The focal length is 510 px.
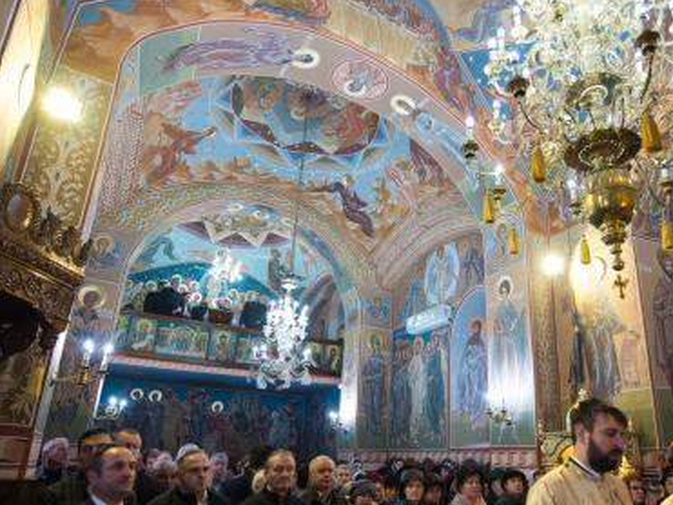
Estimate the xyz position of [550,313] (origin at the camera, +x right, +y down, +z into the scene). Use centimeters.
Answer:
(432, 123, 972)

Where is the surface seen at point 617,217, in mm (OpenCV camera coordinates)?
(2401, -302, 4105)

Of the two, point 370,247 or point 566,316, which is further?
point 370,247

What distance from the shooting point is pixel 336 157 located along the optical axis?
14.1 meters

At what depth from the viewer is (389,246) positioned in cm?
1562

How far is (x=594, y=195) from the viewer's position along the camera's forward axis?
4.18m

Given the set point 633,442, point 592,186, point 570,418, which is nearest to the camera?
point 570,418

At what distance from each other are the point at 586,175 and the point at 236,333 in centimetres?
1450

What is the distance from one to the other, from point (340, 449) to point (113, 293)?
303 inches

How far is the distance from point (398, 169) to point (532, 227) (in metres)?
4.70

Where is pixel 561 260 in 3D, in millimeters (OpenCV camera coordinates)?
(4589, 170, 9872)

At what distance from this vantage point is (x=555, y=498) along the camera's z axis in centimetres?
224

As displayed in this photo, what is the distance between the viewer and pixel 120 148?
1243 cm

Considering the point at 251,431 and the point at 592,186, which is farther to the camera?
the point at 251,431

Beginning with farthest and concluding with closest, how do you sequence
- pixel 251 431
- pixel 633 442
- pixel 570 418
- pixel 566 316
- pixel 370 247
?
pixel 251 431 → pixel 370 247 → pixel 566 316 → pixel 633 442 → pixel 570 418

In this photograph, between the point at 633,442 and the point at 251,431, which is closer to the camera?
the point at 633,442

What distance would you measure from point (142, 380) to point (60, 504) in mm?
15581

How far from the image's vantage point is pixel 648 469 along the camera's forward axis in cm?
733

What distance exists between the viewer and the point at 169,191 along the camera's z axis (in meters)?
14.4

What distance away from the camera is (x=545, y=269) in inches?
392

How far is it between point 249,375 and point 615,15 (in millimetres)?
14146

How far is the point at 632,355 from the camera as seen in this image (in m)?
8.26

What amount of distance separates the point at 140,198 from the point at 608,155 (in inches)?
483
